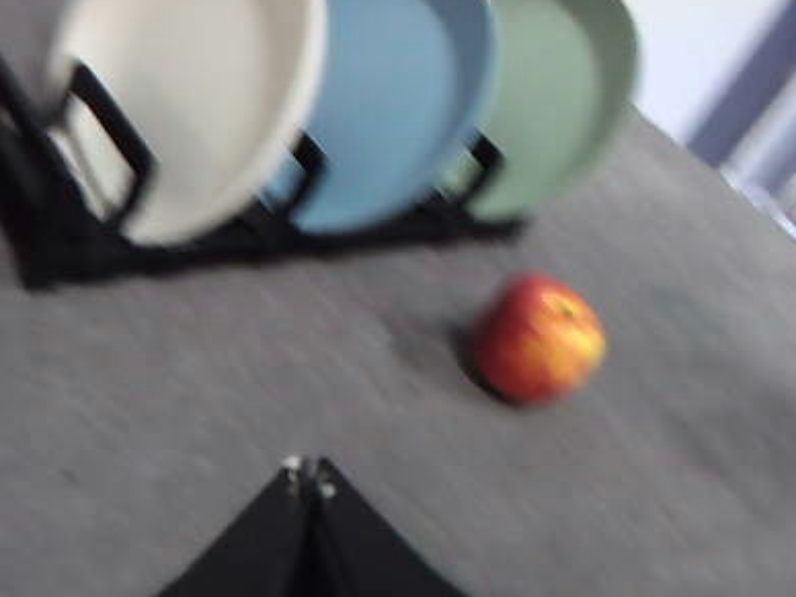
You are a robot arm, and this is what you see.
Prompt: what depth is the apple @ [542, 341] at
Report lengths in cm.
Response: About 53.3 cm from the camera.

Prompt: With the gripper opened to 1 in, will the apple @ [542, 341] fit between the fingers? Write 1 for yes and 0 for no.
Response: 0

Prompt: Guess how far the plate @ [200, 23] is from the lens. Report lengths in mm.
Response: The camera is 533 mm from the plate @ [200, 23].

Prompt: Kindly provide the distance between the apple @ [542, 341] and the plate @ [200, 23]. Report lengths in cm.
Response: Straight line: 26.7 cm.

